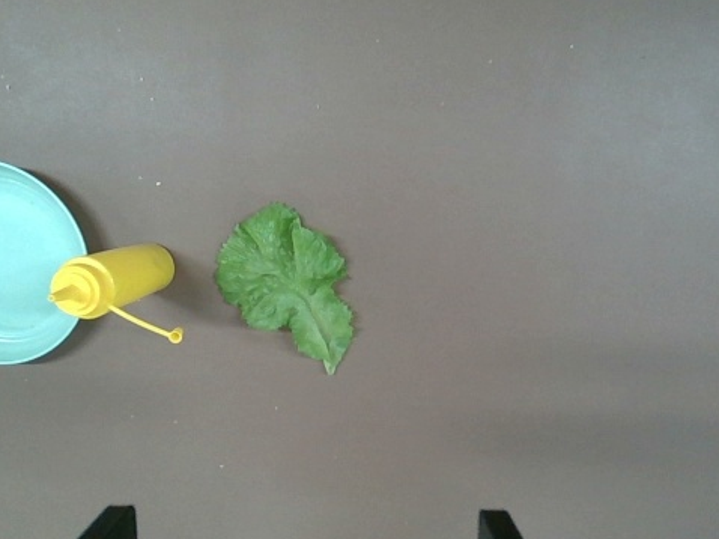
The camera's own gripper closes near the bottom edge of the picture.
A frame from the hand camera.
**how far left-right is the green lettuce leaf relative to the hand
Measure in centimeters. A rough figure will do. Digits only. Count left as positive.**
+5

**gap between jaw tips and the yellow squeeze bottle in centimeters? A rough figure will do. Digits only.**
33

**In the approach direction, what's the distance between the fingertips and the green lettuce leaf in centimeters? A rough figure will do. Digits only.**
40

